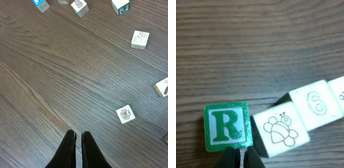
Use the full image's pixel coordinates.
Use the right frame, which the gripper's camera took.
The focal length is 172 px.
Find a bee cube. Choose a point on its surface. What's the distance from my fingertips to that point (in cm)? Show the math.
Where the fingertips would meet: at (233, 156), depth ≈ 9.5 cm
Bee cube: at (281, 131), depth ≈ 11.2 cm
Forward = object depth − fingertip depth = 11.2 − 9.5 = 1.7 cm
Right of the fingertips ≈ 3.1 cm
Down from the fingertips ≈ -1.0 cm
Straight-line distance = √(forward² + right² + down²) = √(1.7² + 3.1² + (-1.0)²) = 3.7 cm
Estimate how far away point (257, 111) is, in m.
0.15
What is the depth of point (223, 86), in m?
0.15
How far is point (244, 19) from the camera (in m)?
0.17
